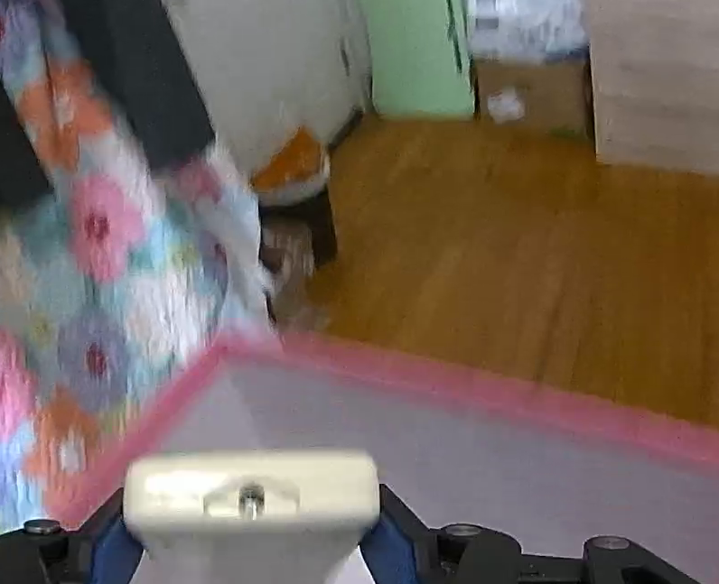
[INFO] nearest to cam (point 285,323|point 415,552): point 415,552
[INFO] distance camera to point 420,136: 7.2 feet
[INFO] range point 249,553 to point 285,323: 4.5 feet
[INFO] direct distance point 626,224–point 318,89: 3.5 feet
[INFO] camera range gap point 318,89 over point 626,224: 1.6 feet
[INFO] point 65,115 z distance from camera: 2.9 feet
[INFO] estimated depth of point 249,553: 0.4 feet
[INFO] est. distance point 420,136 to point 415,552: 7.2 feet
